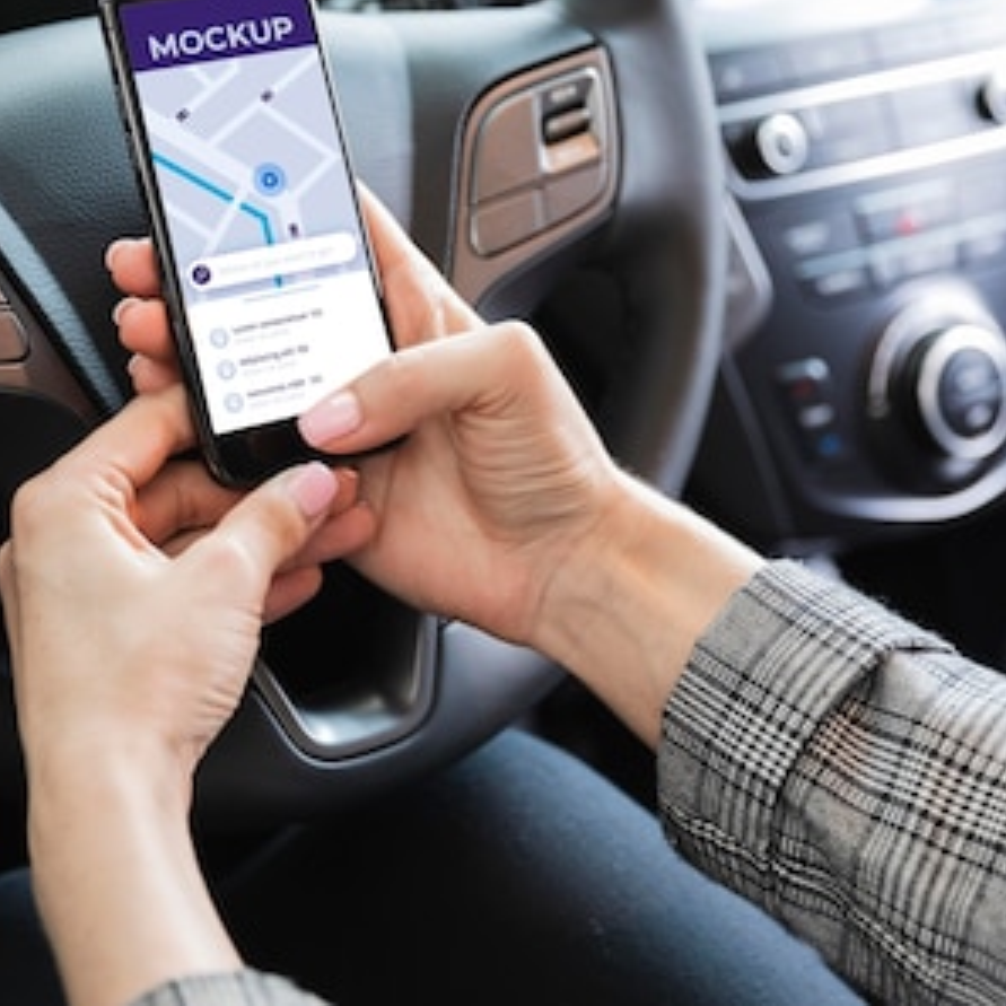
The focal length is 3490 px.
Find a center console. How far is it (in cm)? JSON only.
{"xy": [851, 69], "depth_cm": 143.1}
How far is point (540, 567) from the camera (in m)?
1.098
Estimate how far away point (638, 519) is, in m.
1.093
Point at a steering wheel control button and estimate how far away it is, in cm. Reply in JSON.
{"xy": [540, 157], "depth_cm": 118.4}
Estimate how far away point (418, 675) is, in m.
1.110
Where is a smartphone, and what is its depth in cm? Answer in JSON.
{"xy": [248, 198], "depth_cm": 107.5}
